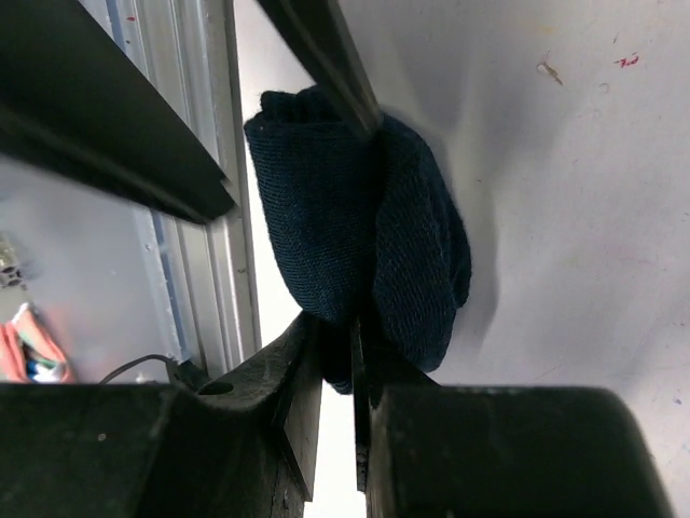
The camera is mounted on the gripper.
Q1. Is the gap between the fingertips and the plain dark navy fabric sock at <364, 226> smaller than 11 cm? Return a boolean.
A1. True

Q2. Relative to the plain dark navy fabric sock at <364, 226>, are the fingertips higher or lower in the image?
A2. Lower

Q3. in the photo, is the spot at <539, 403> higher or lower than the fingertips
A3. Lower

